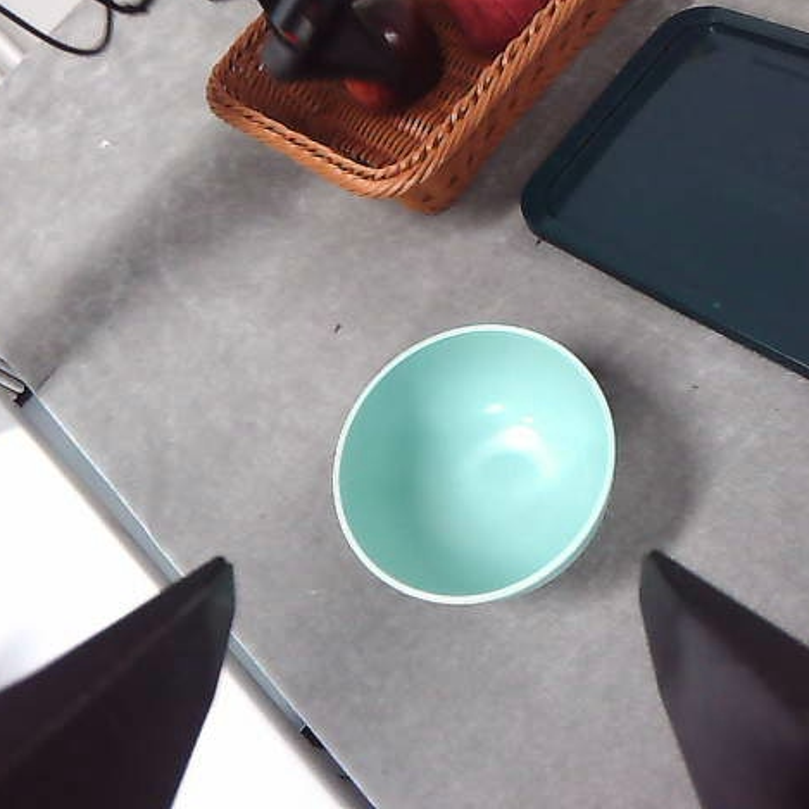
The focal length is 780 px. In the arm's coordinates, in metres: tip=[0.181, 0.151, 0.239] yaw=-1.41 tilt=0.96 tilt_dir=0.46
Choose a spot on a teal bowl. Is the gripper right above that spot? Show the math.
Teal bowl: at (475, 459)
Spot straight below the gripper: (654, 741)
Error right in the picture ≈ -0.066 m
Error up in the picture ≈ 0.124 m
Picture right, in the arm's axes = (cos(yaw), sin(yaw)) = (cos(-1.41), sin(-1.41)) = (0.160, -0.987)
Picture up, in the arm's axes = (-sin(yaw), cos(yaw)) = (0.987, 0.160)
Move = error right × picture right + error up × picture up = -0.066 × (0.160, -0.987) + 0.124 × (0.987, 0.160) = (0.112, 0.085) m
Goal = tip + move = (0.181, 0.151) + (0.112, 0.085) = (0.293, 0.236) m
Length of the move = √(0.112² + 0.085²) = 0.141 m
Lined up (within 0.02 m)? 0.141 ≥ 0.02, so no
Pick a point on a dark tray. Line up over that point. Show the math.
Dark tray: at (765, 175)
Spot straight below the gripper: (654, 741)
Error right in the picture ≈ 0.088 m
Error up in the picture ≈ 0.249 m
Picture right, in the arm's axes = (cos(yaw), sin(yaw)) = (cos(-1.41), sin(-1.41)) = (0.160, -0.987)
Picture up, in the arm's axes = (-sin(yaw), cos(yaw)) = (0.987, 0.160)
Move = error right × picture right + error up × picture up = 0.088 × (0.160, -0.987) + 0.249 × (0.987, 0.160) = (0.260, -0.047) m
Goal = tip + move = (0.181, 0.151) + (0.260, -0.047) = (0.441, 0.104) m
Length of the move = √(0.260² + (-0.047)²) = 0.264 m
Lined up to begin with (within 0.02 m)? 0.264 ≥ 0.02, so no
